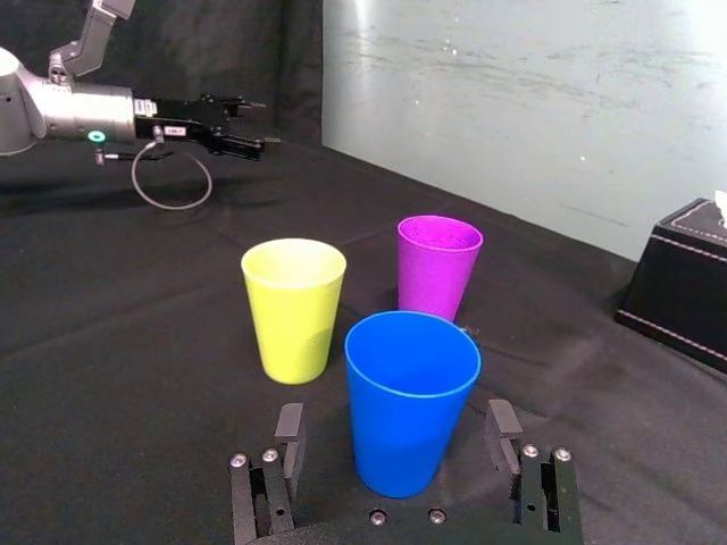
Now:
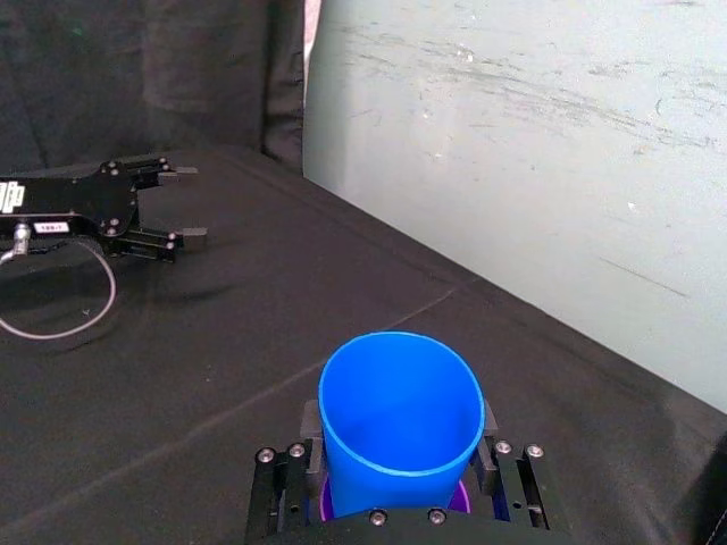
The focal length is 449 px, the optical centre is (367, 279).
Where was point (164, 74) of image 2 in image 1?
[204, 60]
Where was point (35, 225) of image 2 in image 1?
[165, 128]
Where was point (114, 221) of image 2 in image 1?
[218, 128]
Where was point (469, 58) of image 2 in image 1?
[454, 52]
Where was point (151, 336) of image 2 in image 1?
[235, 221]
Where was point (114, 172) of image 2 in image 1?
[210, 100]
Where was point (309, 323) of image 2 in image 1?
[348, 218]
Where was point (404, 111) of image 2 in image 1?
[399, 99]
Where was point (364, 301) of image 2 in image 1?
[386, 209]
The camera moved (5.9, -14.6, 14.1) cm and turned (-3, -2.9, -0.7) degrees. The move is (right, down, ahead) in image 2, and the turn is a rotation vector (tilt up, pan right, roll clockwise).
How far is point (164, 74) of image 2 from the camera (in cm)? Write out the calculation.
In image 1: (204, 60)
Lens distortion: small
Corrected for the turn = (204, 60) rotated by (3, 2.9, 0.7) degrees = (228, 32)
Disparity in x = 228 - 164 = 64 px
Pixels from centre = 228 - 367 = -139 px
Depth = (focal length · move right - pixels from centre · move ahead) / disparity = (449 · 5.9 - (-139) · 14.1) / 64 = (2649.1 - (-1959.9)) / 64 = 4609 / 64 = 72.0 cm
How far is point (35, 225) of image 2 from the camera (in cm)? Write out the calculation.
In image 1: (165, 128)
Lens distortion: small
Corrected for the turn = (165, 128) rotated by (3, 2.9, 0.7) degrees = (190, 103)
Disparity in x = 190 - 35 = 155 px
Pixels from centre = 190 - 367 = -177 px
Depth = (focal length · move right - pixels from centre · move ahead) / disparity = (449 · 5.9 - (-177) · 14.1) / 155 = (2649.1 - (-2495.7)) / 155 = 5144.8 / 155 = 33.2 cm
